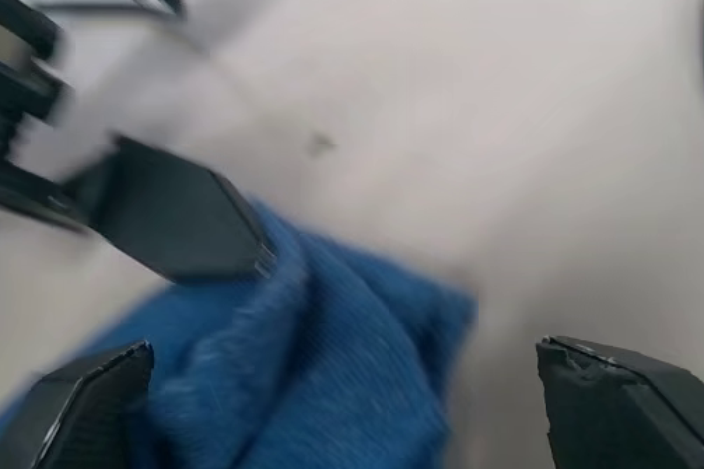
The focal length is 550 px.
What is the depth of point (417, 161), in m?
0.15
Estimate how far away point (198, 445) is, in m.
0.09
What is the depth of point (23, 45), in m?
0.13
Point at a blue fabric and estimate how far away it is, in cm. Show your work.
Position in the image: (289, 437)
Endpoints: (133, 423), (445, 423)
Size in pixels = 445 - 133 = 312 px
Physical size ~ 5.2 cm
Depth = focal length * physical size / size in pixels = 550 * 5.2 / 312 = 9.2 cm
